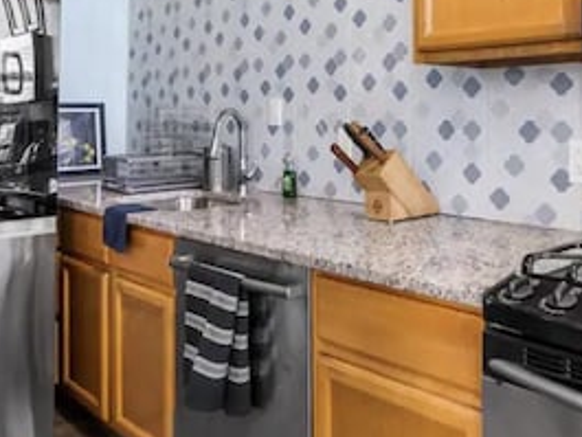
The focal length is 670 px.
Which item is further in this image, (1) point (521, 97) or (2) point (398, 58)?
(2) point (398, 58)

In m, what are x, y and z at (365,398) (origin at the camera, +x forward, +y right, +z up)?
(1.50, 0.17, -0.38)

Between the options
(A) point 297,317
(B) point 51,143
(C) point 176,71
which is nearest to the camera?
(A) point 297,317

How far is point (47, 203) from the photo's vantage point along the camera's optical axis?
248cm

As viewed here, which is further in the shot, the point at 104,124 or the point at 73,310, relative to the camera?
the point at 104,124

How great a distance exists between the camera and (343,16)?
240cm

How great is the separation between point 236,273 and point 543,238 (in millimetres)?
796

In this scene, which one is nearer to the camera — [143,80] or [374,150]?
[374,150]

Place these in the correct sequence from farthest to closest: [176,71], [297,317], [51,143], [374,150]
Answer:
1. [176,71]
2. [51,143]
3. [374,150]
4. [297,317]

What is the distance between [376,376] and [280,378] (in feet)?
1.06

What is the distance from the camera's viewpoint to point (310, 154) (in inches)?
103

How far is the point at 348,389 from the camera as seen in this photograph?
1.54 m

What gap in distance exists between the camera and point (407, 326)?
4.52ft

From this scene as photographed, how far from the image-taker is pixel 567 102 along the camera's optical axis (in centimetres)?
172

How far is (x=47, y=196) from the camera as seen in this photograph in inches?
97.4

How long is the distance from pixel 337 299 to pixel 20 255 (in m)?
1.34

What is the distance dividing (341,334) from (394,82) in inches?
40.3

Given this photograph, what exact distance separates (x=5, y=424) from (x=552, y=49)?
6.93 feet

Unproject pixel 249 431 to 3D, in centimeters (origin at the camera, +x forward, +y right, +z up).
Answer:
(182, -9, -53)

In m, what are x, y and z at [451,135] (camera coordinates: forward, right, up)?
(2.04, 0.50, 0.26)

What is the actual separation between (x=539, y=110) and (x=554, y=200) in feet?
0.85

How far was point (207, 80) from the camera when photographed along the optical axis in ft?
10.4

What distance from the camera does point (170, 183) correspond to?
9.73 feet
